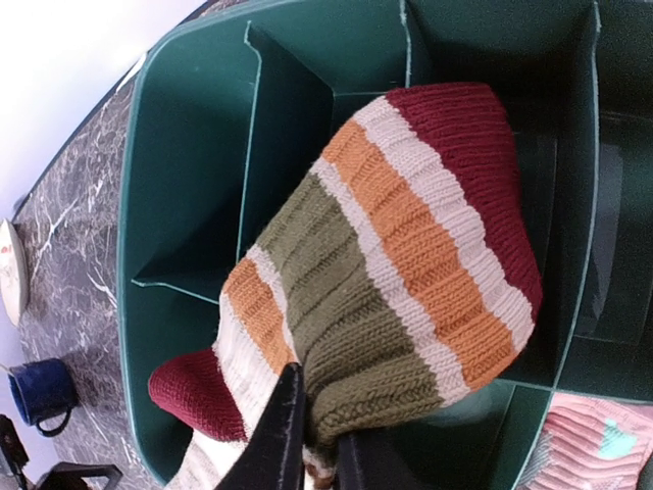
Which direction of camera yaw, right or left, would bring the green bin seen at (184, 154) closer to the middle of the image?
Left

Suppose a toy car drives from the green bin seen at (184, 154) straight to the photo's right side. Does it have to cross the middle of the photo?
Yes

